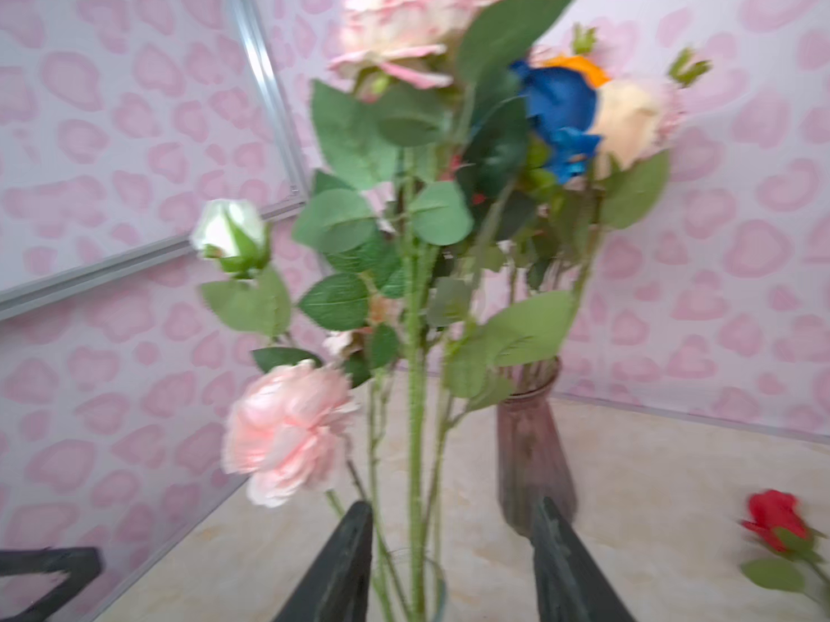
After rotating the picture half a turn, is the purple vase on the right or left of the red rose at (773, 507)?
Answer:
right
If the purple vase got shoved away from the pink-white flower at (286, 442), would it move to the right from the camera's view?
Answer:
yes
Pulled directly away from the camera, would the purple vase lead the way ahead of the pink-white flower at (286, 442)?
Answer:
yes
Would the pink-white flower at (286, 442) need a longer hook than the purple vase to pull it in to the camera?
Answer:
no
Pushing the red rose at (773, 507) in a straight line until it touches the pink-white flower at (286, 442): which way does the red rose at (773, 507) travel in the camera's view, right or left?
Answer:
left
